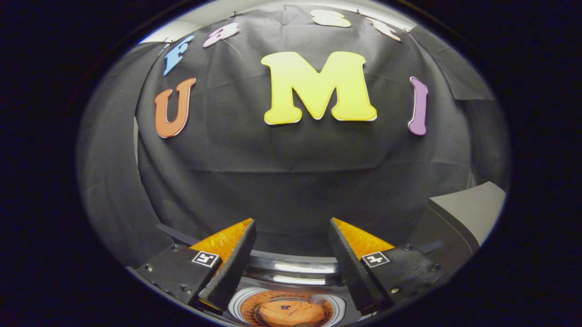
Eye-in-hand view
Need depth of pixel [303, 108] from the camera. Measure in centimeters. 41.2 cm
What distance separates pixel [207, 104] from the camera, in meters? 0.433 m
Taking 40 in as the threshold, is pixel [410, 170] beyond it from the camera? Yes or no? no
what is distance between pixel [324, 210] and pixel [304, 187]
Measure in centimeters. 12.6 cm
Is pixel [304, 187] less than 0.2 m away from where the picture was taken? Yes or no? no
